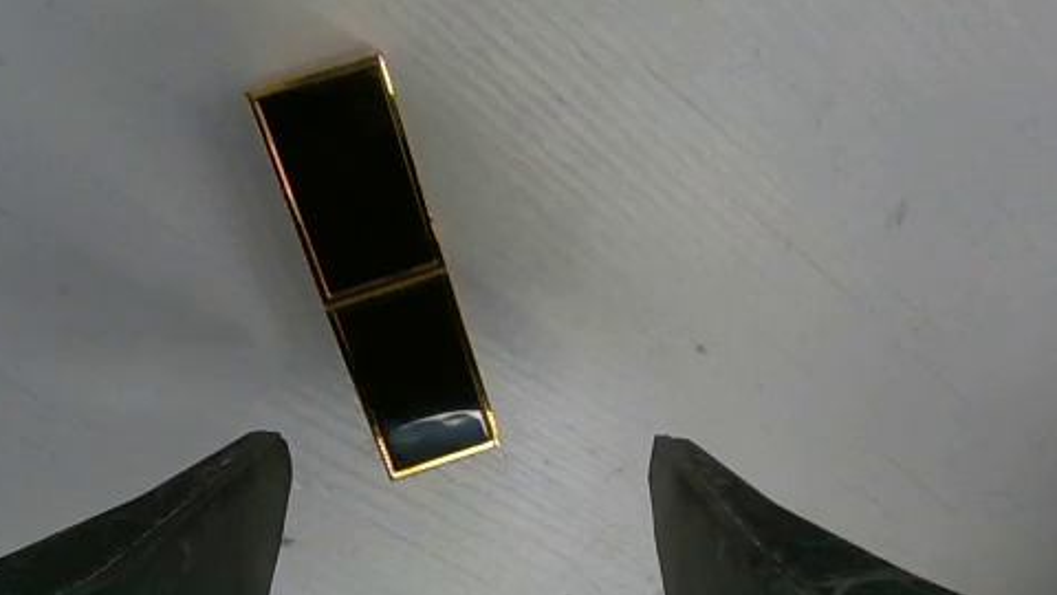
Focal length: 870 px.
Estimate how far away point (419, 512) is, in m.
0.19
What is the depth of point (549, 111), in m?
0.17
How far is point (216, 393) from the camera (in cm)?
17.4
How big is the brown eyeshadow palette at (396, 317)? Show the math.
Real size ≈ 7.3 cm
Opposite edges: (314, 70), (444, 461)
Size in pixels = √((444 - 314)² + (461 - 70)²) = 412 px
